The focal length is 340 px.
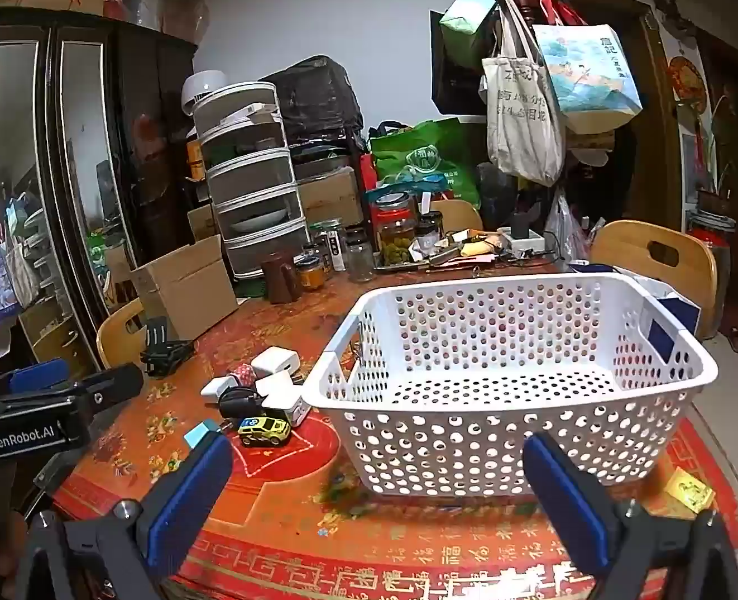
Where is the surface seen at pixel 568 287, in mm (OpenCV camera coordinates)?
(221, -18, 337)

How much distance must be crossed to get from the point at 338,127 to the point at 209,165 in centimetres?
58.0

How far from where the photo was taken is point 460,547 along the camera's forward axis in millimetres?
209

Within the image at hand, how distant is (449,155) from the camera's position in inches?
49.03

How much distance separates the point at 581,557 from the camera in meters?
0.051

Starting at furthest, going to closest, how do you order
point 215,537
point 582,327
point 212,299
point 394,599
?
point 212,299 > point 582,327 > point 215,537 > point 394,599

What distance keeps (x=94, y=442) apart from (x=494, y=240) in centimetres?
96.6

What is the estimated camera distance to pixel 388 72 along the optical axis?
141.0 centimetres

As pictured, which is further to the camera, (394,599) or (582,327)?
(582,327)

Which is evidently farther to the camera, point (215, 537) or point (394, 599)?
point (215, 537)

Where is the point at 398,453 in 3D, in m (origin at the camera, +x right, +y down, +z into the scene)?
(0.021, 0.108, 0.225)

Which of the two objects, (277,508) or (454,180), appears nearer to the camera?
(277,508)

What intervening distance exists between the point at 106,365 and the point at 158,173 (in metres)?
0.938

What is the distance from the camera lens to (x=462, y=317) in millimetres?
387

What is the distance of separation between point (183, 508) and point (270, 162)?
894mm

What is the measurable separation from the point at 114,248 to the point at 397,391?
76.48 inches

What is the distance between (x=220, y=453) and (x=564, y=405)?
0.176 metres

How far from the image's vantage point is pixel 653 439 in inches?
6.70

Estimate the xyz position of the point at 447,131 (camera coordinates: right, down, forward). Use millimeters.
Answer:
(305, -676, 1220)

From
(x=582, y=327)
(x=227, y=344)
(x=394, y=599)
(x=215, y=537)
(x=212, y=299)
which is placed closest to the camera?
(x=394, y=599)

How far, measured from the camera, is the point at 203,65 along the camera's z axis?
1397 millimetres

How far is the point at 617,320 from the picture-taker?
312 millimetres

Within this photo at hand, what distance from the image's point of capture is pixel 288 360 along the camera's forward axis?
0.493 m
